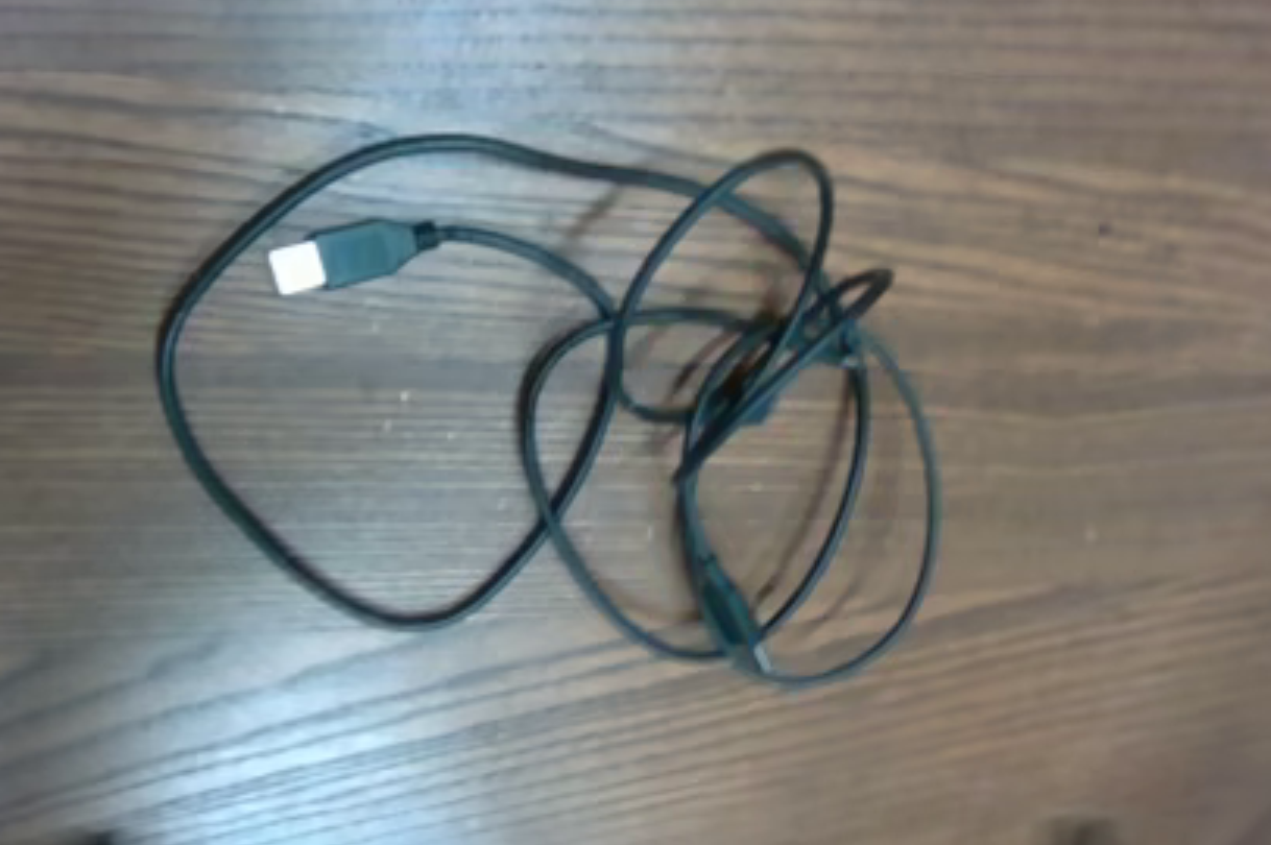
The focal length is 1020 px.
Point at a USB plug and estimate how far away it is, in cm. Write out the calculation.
Location: (358, 251)
Edges: (275, 272), (436, 235)
Apparent size = sqrt((436 - 275)**2 + (272 - 235)**2) = 165 px
Physical size ~ 4.7 cm
Distance = focal length * physical size / apparent size = 1020 * 4.7 / 165 = 29.1 cm
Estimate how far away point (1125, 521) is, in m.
0.423
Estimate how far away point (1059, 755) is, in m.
0.458
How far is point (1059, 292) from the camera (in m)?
0.375
